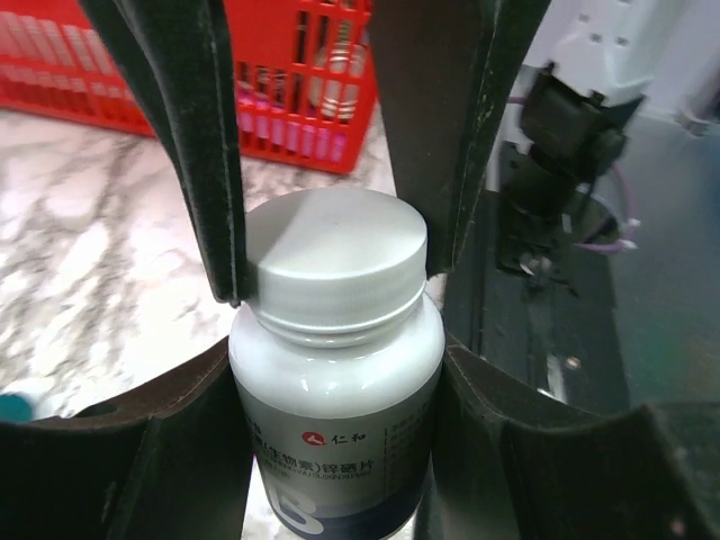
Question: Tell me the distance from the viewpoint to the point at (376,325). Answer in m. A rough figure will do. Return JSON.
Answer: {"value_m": 0.08}

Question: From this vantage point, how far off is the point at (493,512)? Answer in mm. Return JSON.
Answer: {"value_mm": 69}

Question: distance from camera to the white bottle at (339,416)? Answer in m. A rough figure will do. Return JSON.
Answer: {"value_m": 0.08}

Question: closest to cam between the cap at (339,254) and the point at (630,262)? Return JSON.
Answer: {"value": "cap at (339,254)"}

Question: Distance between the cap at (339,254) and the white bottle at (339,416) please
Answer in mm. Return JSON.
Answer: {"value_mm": 32}

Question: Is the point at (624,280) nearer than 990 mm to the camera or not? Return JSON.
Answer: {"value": true}

